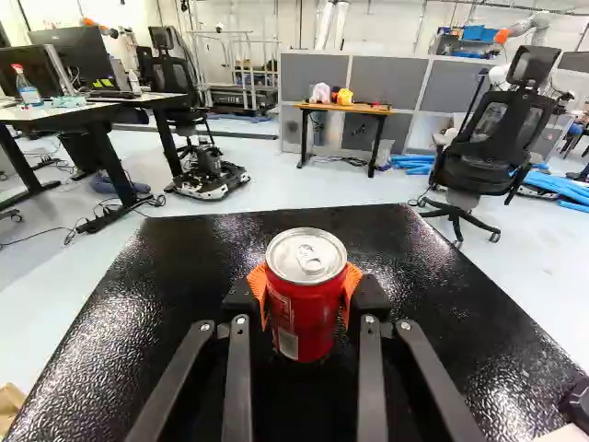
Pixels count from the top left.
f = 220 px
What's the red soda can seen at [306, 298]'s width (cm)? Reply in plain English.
Measured across, the red soda can seen at [306, 298] comes to 4.8 cm.

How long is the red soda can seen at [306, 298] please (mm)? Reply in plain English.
Along its longest axis, the red soda can seen at [306, 298] measures 110 mm.

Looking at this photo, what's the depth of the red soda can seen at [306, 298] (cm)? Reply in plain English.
The z-distance from the camera to the red soda can seen at [306, 298] is 13.5 cm.

